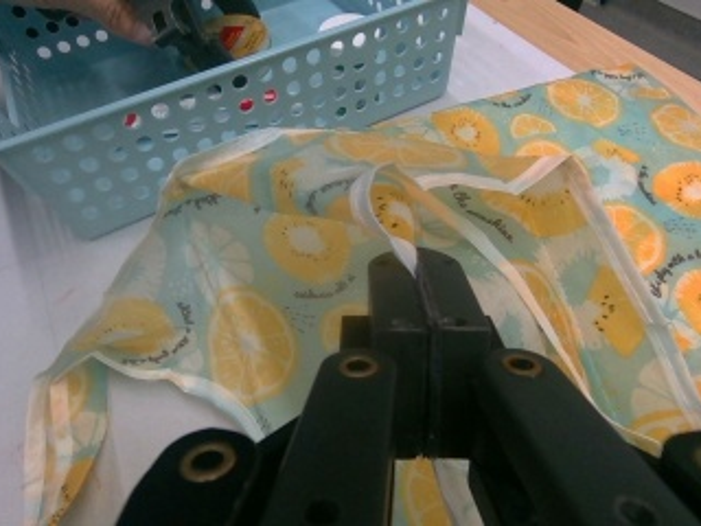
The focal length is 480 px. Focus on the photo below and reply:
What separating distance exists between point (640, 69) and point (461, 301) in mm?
387

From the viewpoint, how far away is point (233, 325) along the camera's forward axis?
0.791 feet

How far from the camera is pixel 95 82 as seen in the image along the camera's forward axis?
38.9cm

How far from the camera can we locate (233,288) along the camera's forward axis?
0.796 ft

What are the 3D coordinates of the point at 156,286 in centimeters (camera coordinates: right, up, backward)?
(-9.8, -1.2, -24.4)

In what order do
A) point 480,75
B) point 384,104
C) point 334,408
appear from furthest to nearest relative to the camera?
point 480,75, point 384,104, point 334,408

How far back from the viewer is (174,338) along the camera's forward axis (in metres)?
0.24

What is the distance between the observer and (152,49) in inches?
16.15

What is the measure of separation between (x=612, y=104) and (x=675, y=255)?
0.13 metres

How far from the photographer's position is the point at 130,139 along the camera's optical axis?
256 mm

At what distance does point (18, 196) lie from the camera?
12.83 inches

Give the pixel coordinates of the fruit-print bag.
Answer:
(386, 224)

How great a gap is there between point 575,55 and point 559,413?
43.2cm

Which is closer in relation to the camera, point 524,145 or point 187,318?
point 187,318

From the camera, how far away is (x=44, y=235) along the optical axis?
30.4 cm

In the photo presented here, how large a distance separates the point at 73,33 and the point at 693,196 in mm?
463

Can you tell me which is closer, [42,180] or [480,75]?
[42,180]

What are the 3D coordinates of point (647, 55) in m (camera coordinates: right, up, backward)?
(0.255, 0.178, -0.396)
